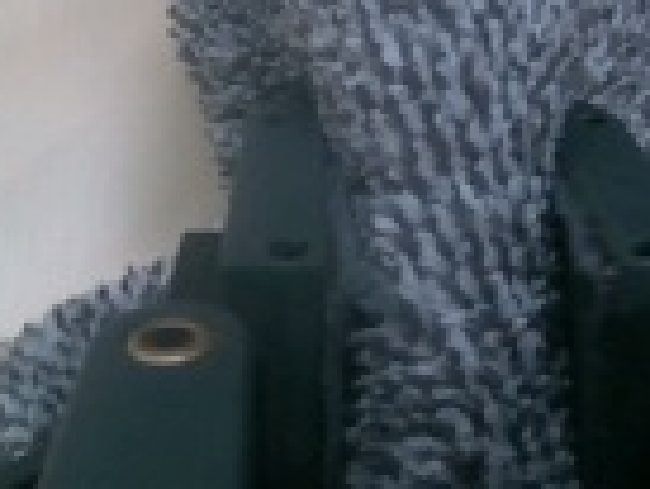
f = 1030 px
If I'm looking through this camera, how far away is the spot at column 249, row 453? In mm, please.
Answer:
Roughly 63 mm
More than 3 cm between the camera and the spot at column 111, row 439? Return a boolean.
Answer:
True
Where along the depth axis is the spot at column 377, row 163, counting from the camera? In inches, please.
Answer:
Roughly 3.4 in
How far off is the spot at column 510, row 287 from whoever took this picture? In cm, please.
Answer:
Roughly 8.3 cm
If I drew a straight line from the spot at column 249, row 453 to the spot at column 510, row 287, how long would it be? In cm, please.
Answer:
Roughly 3.0 cm
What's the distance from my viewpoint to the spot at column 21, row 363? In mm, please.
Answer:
Roughly 91 mm
